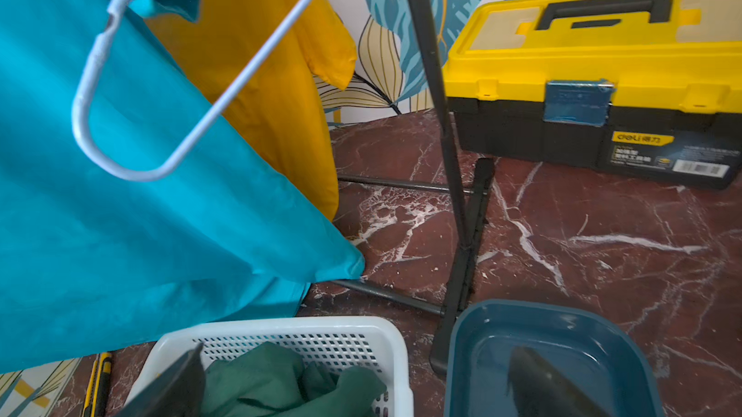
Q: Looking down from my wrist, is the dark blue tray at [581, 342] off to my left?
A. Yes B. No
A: B. No
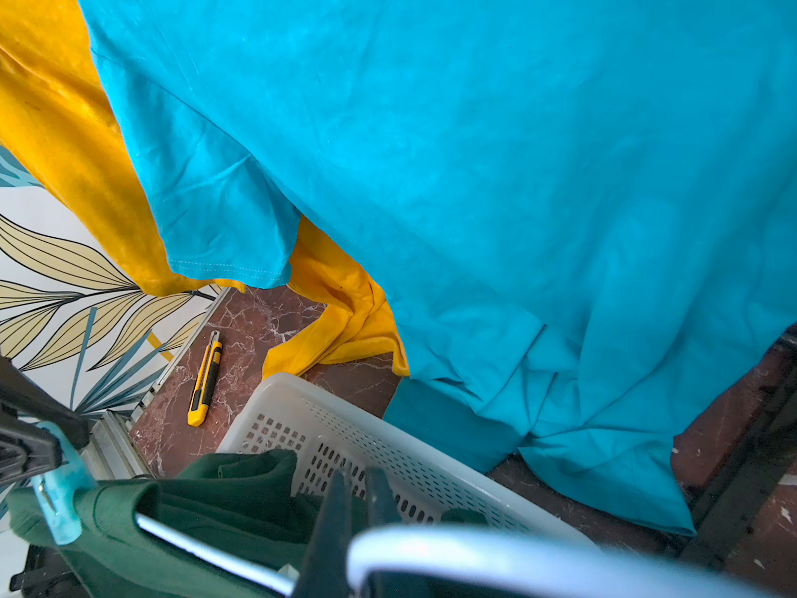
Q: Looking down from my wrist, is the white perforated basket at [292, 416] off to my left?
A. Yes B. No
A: A. Yes
